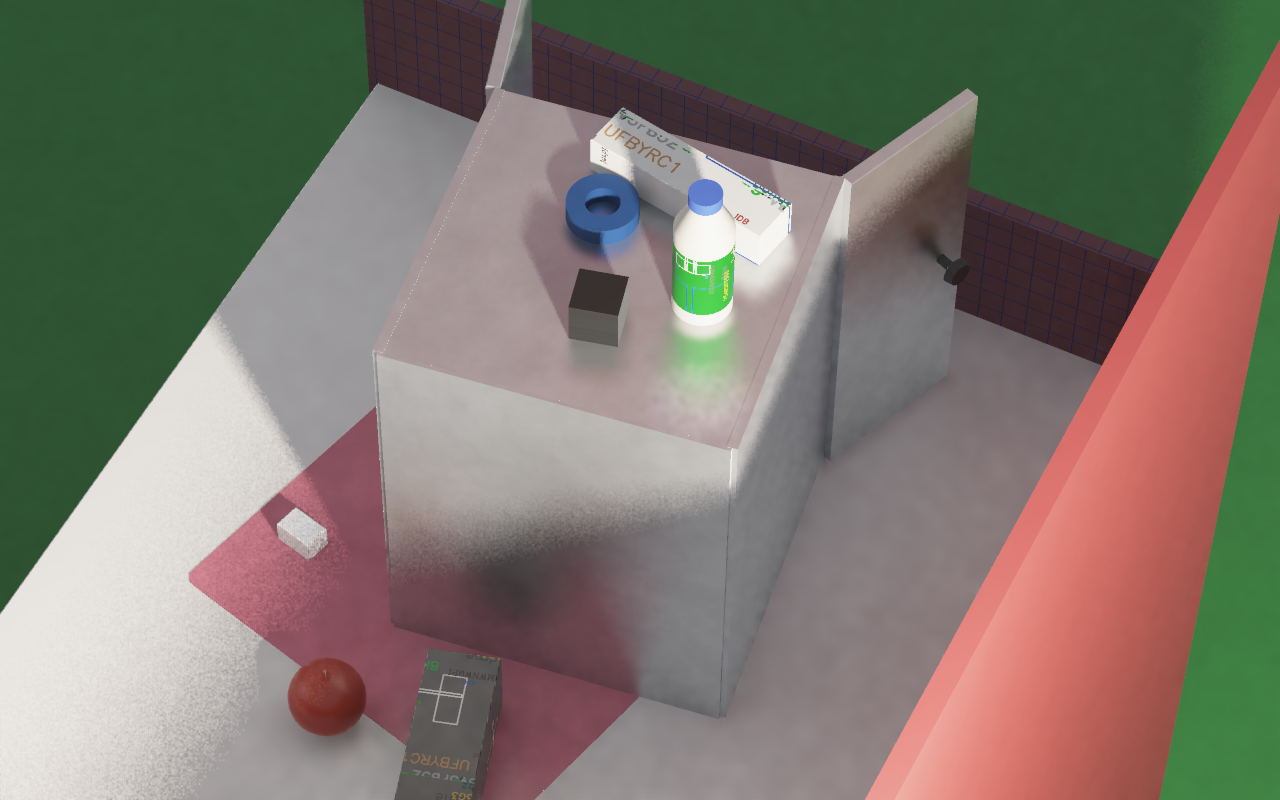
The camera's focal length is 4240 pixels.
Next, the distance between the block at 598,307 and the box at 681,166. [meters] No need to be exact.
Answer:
0.2m.
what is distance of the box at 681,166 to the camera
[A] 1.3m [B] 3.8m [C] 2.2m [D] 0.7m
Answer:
B
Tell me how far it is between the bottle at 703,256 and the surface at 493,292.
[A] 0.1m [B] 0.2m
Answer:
B
